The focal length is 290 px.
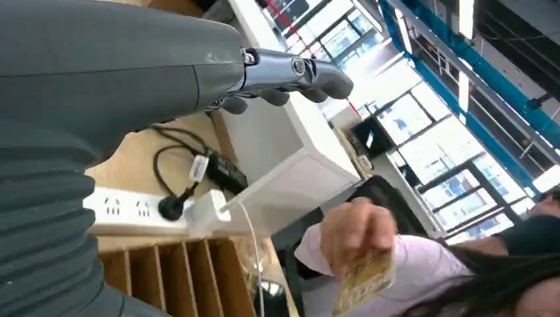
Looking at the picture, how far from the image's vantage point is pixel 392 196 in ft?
3.111
